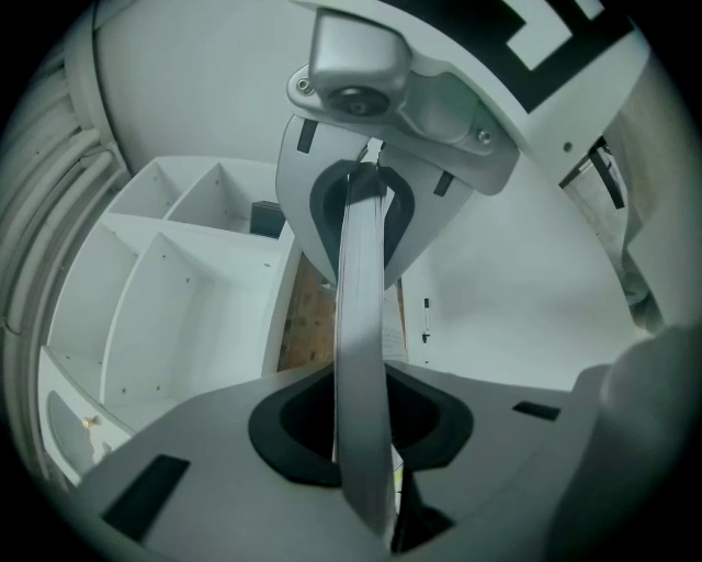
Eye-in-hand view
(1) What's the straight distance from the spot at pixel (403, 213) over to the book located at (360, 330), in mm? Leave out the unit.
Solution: 65
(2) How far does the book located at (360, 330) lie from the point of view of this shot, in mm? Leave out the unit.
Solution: 84
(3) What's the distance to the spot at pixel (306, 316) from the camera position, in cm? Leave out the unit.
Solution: 56
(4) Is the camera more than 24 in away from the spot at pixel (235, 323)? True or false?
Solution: false
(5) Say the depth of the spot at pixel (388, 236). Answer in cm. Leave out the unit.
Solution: 9
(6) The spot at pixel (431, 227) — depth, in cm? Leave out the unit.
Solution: 8
